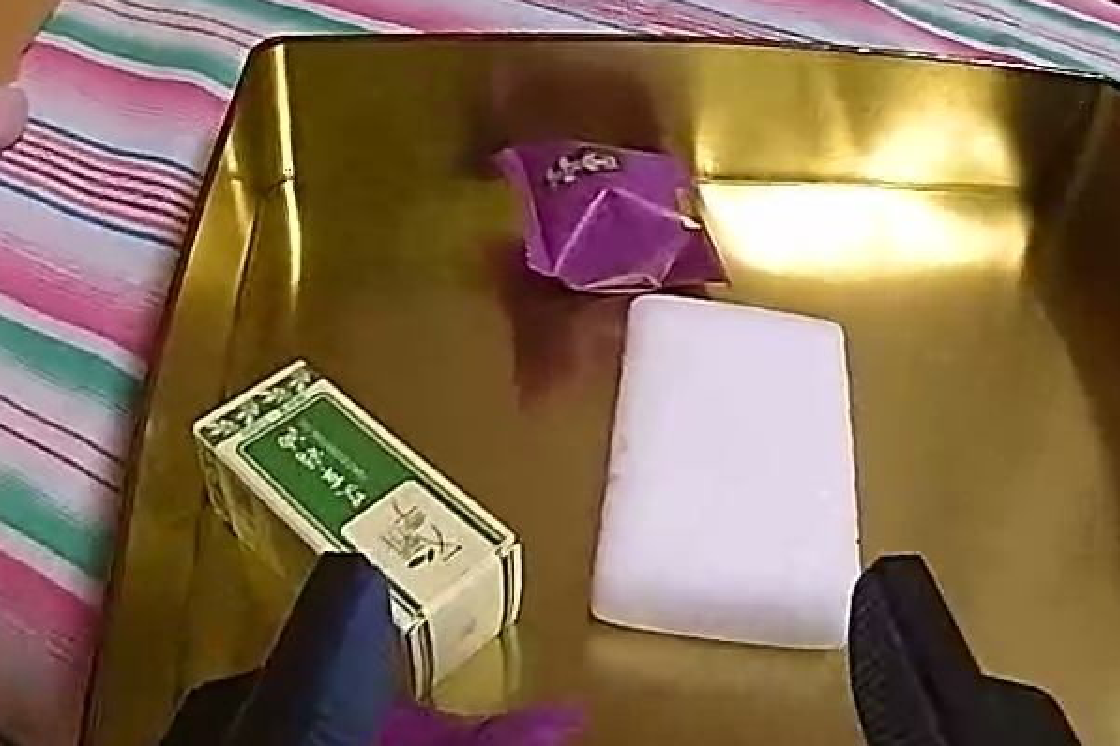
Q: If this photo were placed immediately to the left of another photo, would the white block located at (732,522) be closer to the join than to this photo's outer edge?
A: yes
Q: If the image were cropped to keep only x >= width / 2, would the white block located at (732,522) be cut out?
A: no
